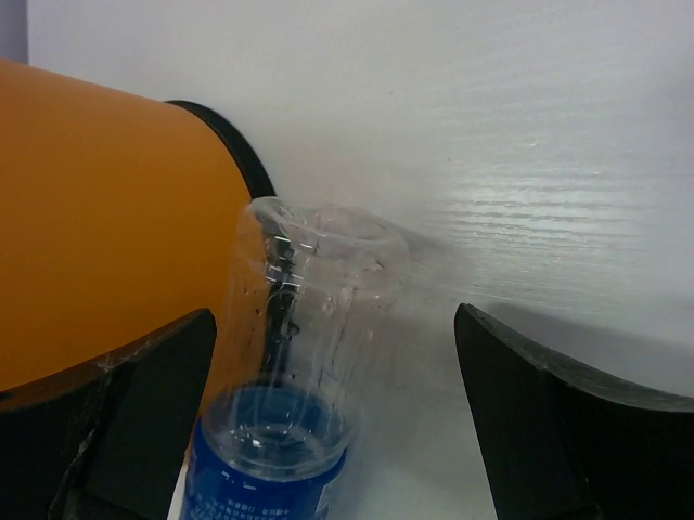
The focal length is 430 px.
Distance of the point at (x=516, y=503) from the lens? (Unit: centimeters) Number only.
9.6
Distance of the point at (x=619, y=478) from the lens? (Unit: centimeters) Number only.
6.0
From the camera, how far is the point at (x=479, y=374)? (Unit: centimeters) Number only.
12.1
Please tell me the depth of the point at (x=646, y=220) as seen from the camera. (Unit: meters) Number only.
0.130
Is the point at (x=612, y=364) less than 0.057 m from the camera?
No.
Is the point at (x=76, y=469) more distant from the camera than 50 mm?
Yes.
